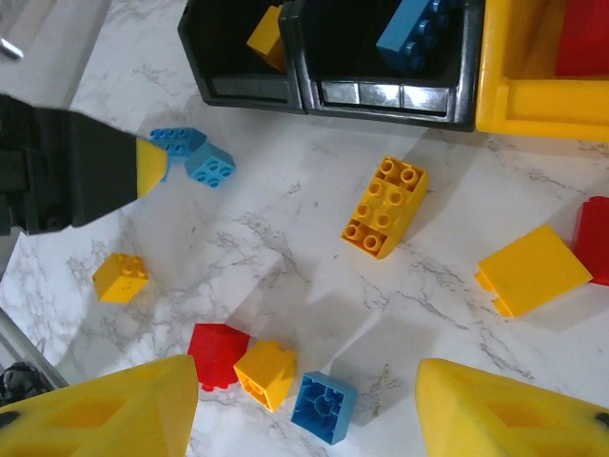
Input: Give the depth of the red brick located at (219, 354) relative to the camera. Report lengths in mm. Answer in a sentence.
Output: Relative to the camera, the red brick located at (219, 354) sits at a depth of 273 millimetres.
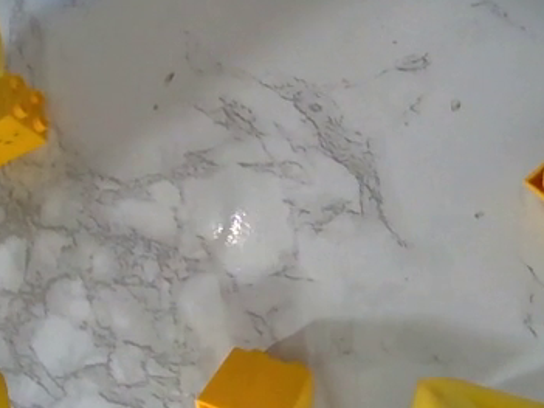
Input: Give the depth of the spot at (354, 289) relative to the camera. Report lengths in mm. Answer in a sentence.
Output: Relative to the camera, the spot at (354, 289) sits at a depth of 238 millimetres.
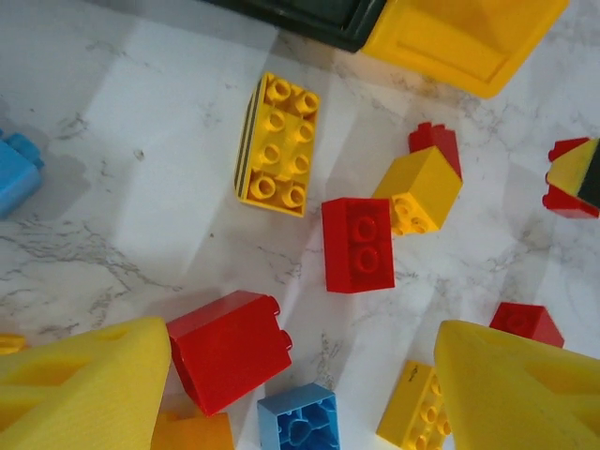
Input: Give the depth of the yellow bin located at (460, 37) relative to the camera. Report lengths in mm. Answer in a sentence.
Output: Relative to the camera, the yellow bin located at (460, 37) sits at a depth of 211 millimetres.
